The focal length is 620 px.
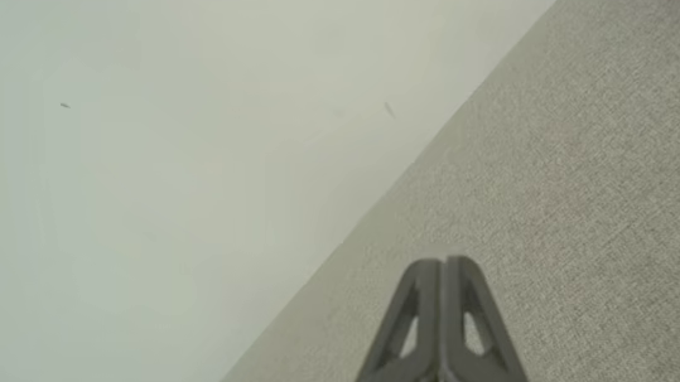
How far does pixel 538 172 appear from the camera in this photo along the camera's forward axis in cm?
31.0

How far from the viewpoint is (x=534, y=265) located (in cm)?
26.6

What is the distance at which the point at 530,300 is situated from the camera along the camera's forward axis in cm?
25.4

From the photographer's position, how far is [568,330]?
0.224m

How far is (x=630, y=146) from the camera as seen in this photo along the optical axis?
10.25 inches

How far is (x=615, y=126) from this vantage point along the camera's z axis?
0.280 meters

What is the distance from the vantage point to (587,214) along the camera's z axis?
25.7 cm

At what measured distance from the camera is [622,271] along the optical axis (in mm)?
218
